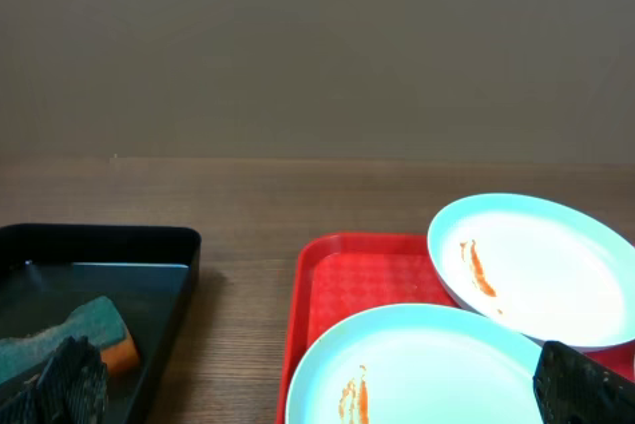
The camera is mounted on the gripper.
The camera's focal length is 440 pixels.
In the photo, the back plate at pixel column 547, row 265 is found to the right of the gripper.
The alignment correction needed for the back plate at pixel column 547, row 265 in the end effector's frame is 8.2 inches to the right and 5.7 inches down.
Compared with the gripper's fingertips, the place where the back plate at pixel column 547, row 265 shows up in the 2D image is higher.
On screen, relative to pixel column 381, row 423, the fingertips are higher.
